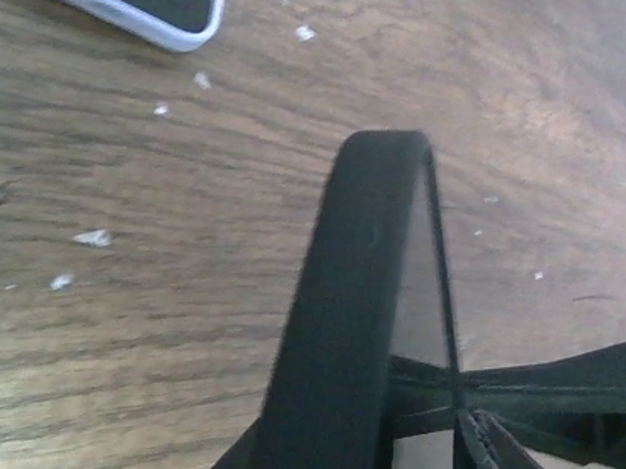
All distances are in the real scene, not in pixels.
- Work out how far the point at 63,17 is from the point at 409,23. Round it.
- 19 cm
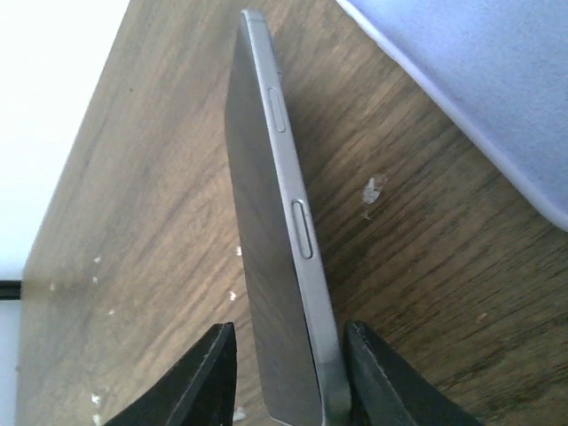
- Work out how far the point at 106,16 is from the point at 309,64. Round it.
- 36 cm
